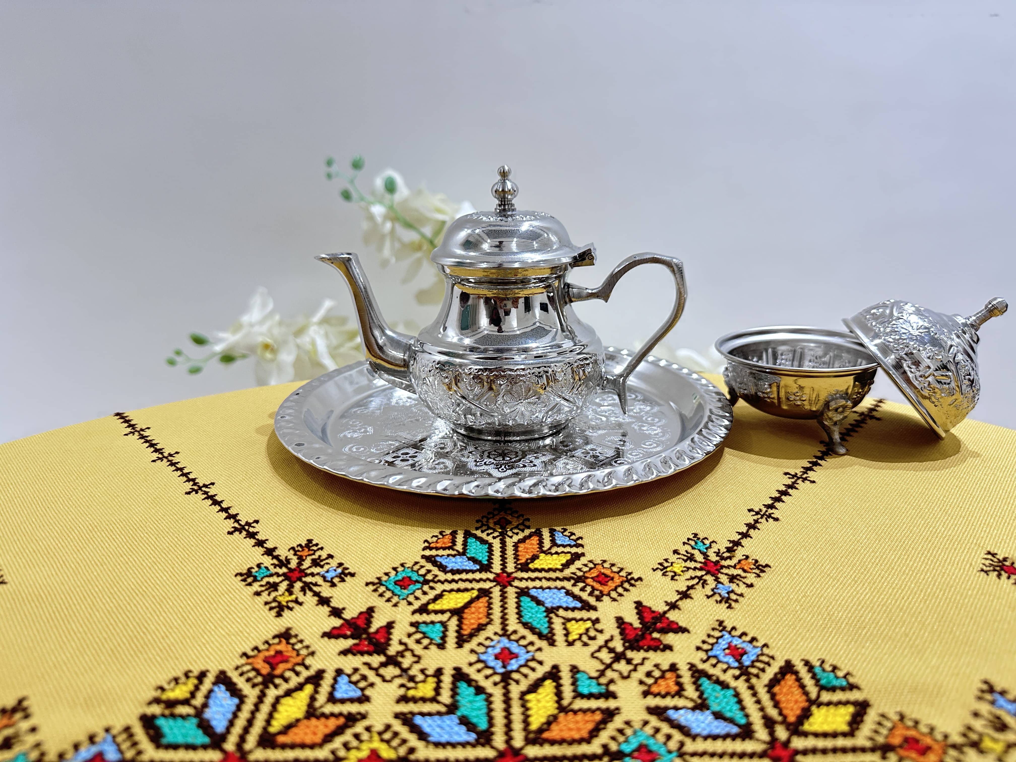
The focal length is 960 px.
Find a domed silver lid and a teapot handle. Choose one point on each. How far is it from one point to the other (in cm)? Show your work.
Domed silver lid: at (927, 356), depth ≈ 57.8 cm
Teapot handle: at (661, 331), depth ≈ 59.6 cm
Offset across the image ≈ 15.7 cm
Depth offset = 59.6 - 57.8 = 1.8 cm
Total distance = √(offset across the image² + depth offset²) = √(15.7² + 1.8²) = 15.8 cm
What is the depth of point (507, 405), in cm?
58.3
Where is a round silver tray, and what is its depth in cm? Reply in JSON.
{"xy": [507, 469], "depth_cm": 57.8}
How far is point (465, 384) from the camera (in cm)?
58.0
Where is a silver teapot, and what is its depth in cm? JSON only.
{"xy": [503, 325], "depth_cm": 58.1}
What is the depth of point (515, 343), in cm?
58.0
